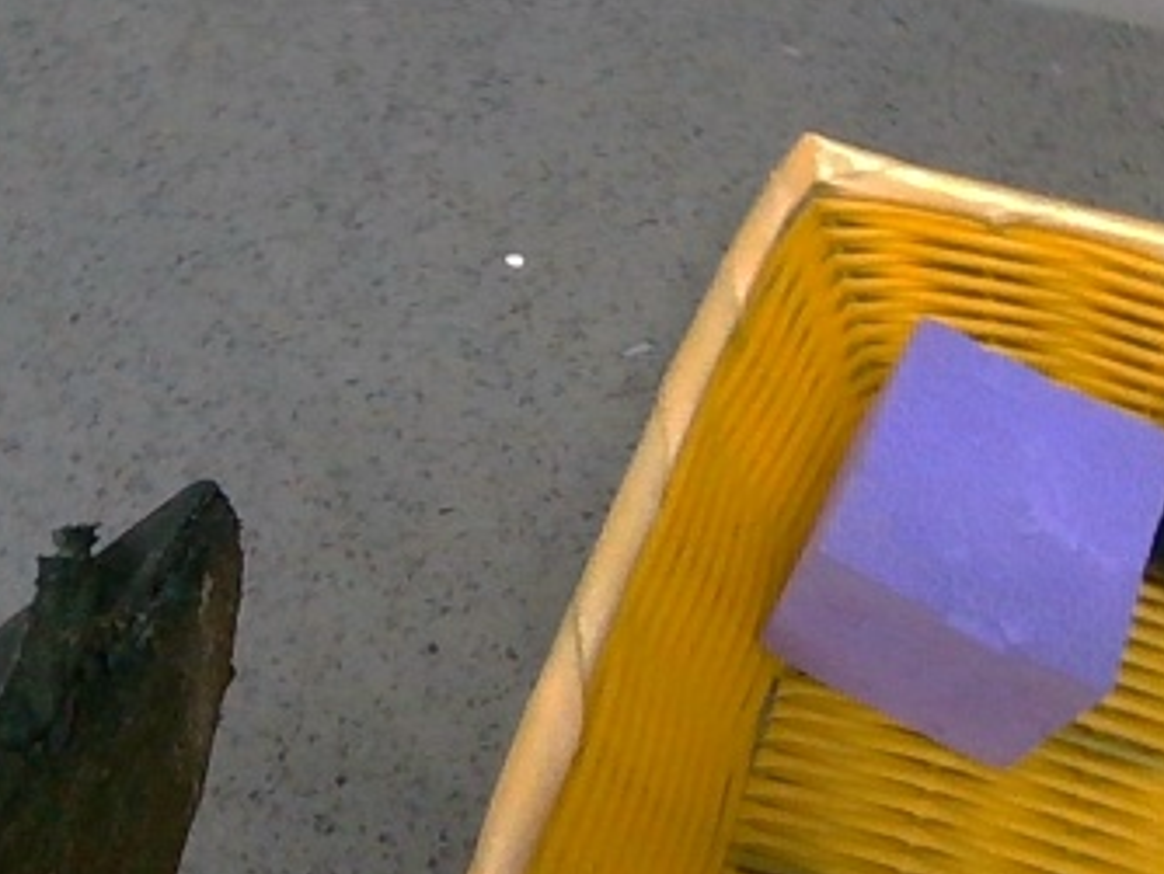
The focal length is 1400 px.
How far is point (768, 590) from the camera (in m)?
0.307
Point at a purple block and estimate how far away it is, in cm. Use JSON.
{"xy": [967, 579], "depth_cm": 25.2}
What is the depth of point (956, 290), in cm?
33.3
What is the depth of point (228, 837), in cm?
29.6
